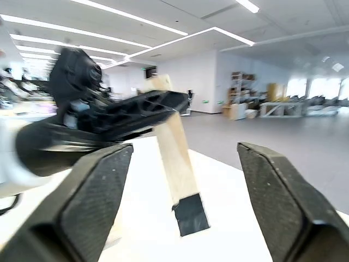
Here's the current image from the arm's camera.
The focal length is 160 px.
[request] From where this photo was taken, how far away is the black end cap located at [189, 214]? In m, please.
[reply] about 0.146 m
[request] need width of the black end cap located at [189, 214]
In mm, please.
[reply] about 26 mm
